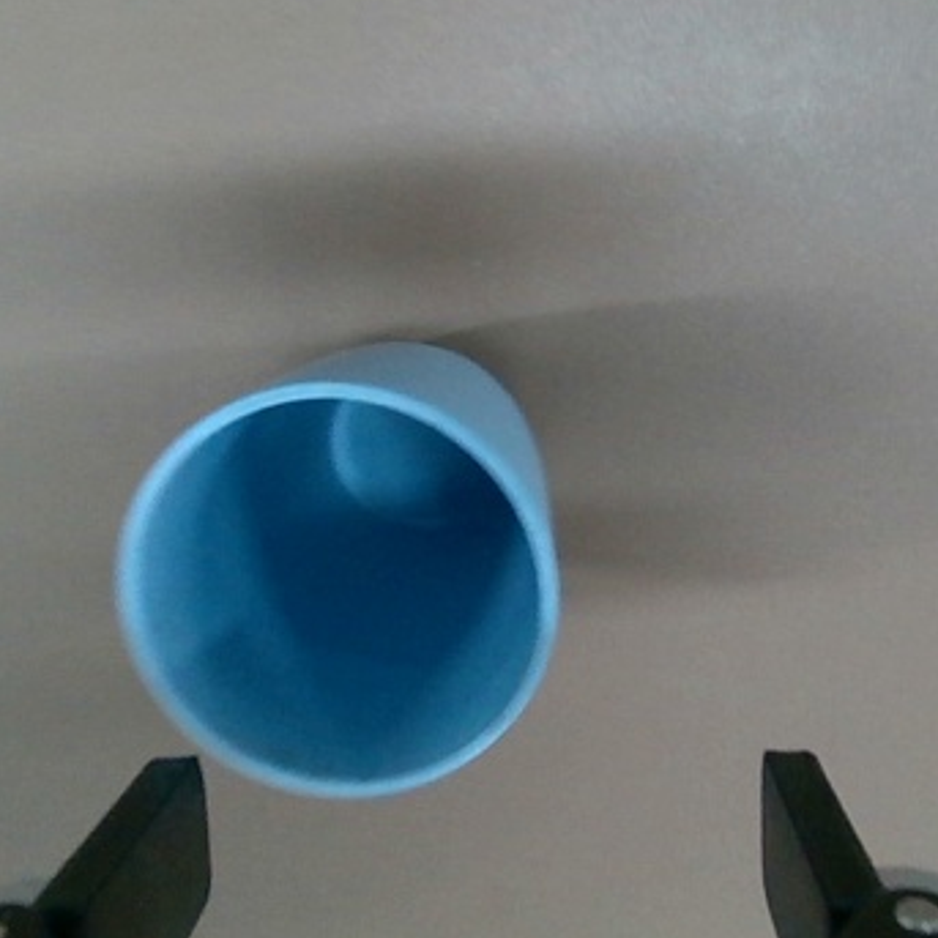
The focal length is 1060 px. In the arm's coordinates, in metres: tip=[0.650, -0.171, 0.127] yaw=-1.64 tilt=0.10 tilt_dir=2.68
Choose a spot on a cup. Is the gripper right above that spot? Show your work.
Cup: pixel (345, 600)
Spot straight below the gripper: (500, 681)
Error right in the image ≈ -0.044 m
Error up in the image ≈ -0.011 m (measured parallel to the ground, though from here the point appears above the landing spot)
Image right, in the arm's axes = (cos(yaw), sin(yaw)) = (cos(-1.64), sin(-1.64)) = (-0.069, -0.998)
Image up, in the arm's axes = (-sin(yaw), cos(yaw)) = (0.998, -0.069)
Move = error right × image right + error up × image up = -0.044 × (-0.069, -0.998) + (-0.011) × (0.998, -0.069) = (-0.008, 0.045) m
New position = tip + move = (0.650, -0.171) + (-0.008, 0.045) = (0.642, -0.126) m
Length of the move = √((-0.008)² + 0.045²) = 0.046 m
Lined up (within 0.02 m)? 0.046 ≥ 0.02, so no
